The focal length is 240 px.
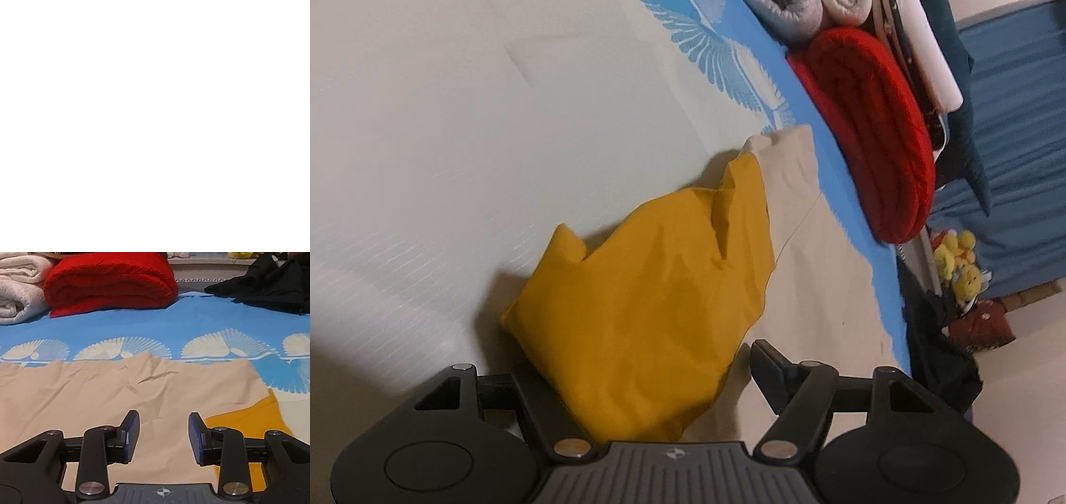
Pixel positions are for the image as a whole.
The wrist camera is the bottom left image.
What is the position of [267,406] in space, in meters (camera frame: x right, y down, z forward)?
(0.189, 0.051, 0.381)

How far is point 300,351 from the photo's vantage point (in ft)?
2.008

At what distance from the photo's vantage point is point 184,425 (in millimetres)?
360

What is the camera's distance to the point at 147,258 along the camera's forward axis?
3.138 feet

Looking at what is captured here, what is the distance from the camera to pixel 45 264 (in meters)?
0.982

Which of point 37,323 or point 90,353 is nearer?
point 90,353

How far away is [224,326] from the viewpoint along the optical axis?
2.551 feet

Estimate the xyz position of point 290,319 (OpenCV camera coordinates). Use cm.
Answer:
(52.3, -22.2, 82.4)

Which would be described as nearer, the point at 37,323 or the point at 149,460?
the point at 149,460

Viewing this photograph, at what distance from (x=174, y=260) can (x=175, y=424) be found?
124.7cm

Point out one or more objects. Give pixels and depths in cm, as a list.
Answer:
- crumpled black jacket (284,284): 91.4 cm
- slick bed sheet (199,323): 82.2 cm
- thick plush red blanket (111,281): 92.8 cm
- garment (114,395): 39.2 cm

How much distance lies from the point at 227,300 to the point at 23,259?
0.994 m

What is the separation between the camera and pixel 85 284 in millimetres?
938

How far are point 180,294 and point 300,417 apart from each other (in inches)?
35.08

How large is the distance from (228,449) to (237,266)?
58.90 inches

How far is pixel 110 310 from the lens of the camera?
1.019 m

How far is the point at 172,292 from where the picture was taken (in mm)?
982

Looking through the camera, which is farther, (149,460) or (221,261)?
(221,261)
